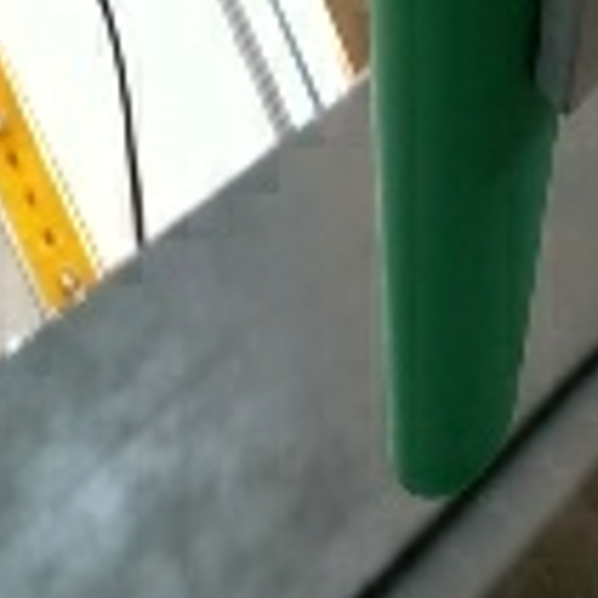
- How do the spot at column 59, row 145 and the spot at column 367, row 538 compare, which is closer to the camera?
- the spot at column 367, row 538
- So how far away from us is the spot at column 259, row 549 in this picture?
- 16.5 in
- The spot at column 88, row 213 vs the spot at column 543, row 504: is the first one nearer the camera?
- no
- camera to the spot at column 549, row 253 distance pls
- 18.4 in
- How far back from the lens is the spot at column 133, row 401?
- 18.3 in
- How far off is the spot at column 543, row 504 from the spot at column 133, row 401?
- 8.1 in
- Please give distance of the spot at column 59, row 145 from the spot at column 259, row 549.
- 10.7 in
